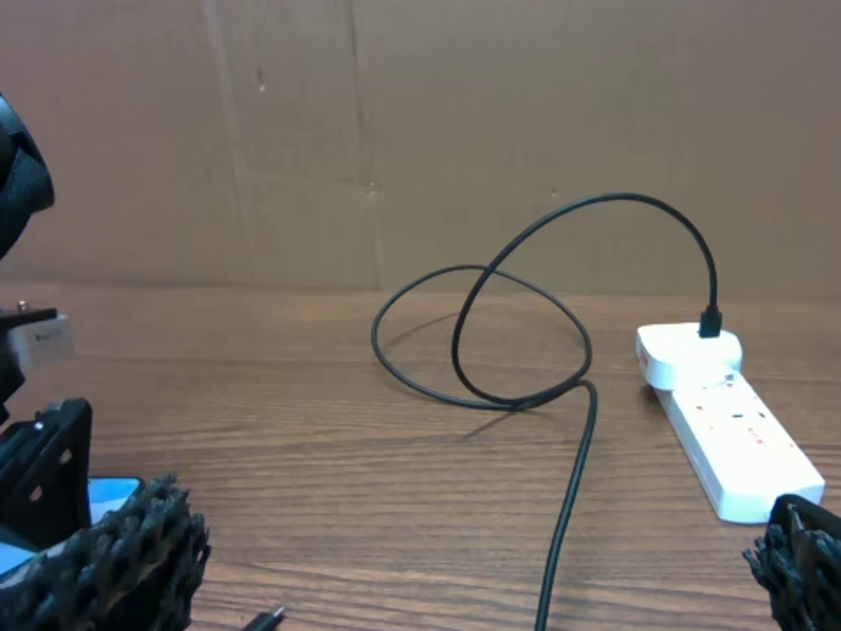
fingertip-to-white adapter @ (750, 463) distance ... 0.295 m
